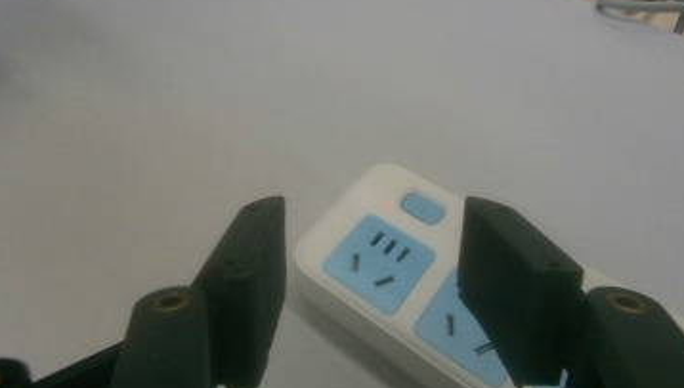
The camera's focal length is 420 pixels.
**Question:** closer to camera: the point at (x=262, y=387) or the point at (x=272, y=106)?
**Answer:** the point at (x=262, y=387)

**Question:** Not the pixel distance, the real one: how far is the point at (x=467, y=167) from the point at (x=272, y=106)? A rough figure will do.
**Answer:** 0.13 m

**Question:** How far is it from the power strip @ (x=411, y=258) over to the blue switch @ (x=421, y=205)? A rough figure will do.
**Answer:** 0.03 m

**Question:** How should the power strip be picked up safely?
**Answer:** Grip it firmly by the sides of its white casing and keep anything metal out of the socket slots.

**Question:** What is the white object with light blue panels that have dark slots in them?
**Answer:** It is a power strip.

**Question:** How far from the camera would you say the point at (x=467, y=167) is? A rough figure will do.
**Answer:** 0.23 m

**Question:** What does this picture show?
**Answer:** A white power strip with blue socket panels lies on a plain pale surface, seen between the dark fingers of a gripper.

